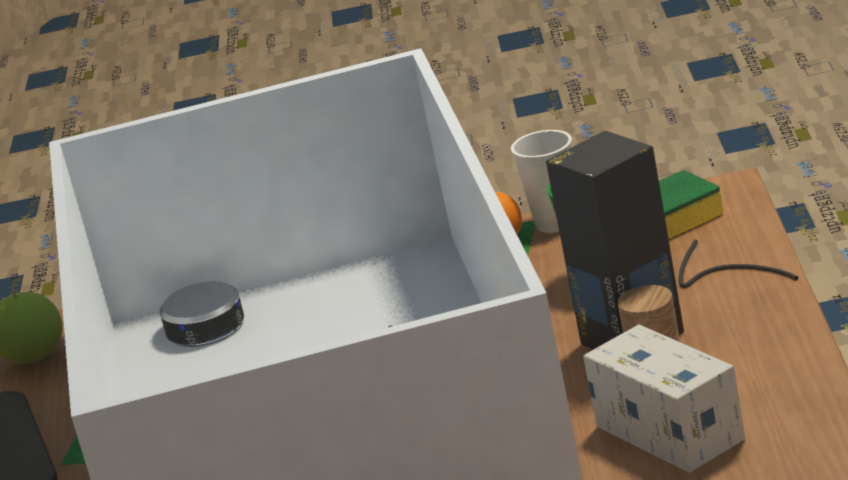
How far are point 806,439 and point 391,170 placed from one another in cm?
63.0

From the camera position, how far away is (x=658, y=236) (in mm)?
2224

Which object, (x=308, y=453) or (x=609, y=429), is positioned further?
(x=609, y=429)

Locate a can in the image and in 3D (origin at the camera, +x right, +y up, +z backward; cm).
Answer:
(202,313), at (-22.9, -7.6, -243.0)

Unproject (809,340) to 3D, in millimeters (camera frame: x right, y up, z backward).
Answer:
(364, -95, -2218)

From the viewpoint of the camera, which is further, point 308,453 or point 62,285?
point 62,285

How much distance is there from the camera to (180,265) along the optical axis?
251.3 centimetres

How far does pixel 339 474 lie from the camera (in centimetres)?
197.0

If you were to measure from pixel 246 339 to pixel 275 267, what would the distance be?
0.125 meters

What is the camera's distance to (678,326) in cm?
227.1

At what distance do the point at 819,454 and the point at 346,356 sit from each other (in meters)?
0.434

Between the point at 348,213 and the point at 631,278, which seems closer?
the point at 631,278

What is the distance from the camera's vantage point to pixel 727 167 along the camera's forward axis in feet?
14.293

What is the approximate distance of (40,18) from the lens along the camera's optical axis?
19.077 ft

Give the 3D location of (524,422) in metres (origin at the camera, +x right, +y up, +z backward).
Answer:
(0.085, -0.154, -1.980)

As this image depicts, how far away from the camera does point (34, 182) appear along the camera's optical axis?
4942mm

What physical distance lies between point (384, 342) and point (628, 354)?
281mm

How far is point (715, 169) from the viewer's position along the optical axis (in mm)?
4359
